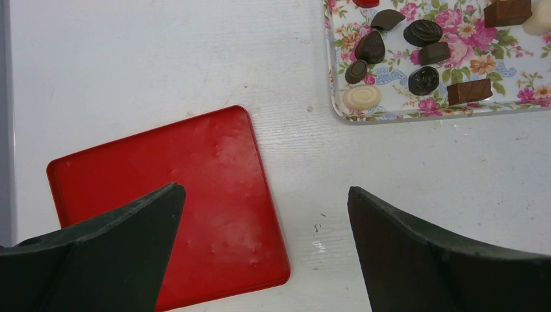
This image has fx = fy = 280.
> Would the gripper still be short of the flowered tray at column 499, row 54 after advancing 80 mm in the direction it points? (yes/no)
yes
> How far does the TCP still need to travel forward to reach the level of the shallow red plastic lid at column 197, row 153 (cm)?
Estimated 12.6 cm.
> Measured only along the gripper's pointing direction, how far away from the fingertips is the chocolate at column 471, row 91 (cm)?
Looks like 14.9 cm.
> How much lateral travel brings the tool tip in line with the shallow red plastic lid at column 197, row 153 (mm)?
From here, 83 mm left.
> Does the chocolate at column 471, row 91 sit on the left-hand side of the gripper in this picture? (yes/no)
no
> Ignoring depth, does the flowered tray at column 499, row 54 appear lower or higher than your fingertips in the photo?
The flowered tray at column 499, row 54 is higher in the photo.
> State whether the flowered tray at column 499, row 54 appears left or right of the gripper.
Right, judging by the image.
